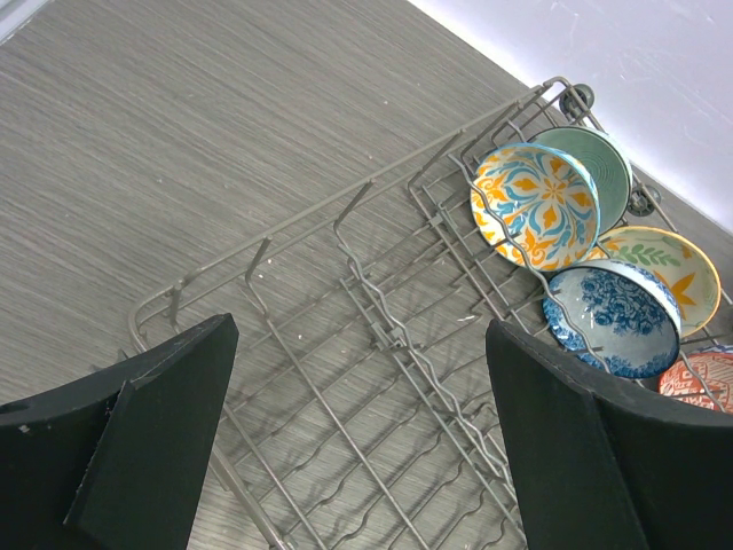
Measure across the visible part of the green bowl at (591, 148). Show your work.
True span ≈ 9.2 cm
Opposite edges: (562, 127), (625, 211)
Span in pixels = √((625 − 562)² + (211 − 127)²) = 105 px
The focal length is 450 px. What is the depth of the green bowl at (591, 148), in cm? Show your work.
Distance from the camera = focal length × true span ÷ span in pixels = 450 × 9.2 ÷ 105 = 39.4 cm
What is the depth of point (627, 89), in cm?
53.9
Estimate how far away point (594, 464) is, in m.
0.080
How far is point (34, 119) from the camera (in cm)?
32.3
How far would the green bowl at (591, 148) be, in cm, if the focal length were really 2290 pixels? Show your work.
Distance from the camera = focal length × true span ÷ span in pixels = 2290 × 9.2 ÷ 105 = 200.6 cm
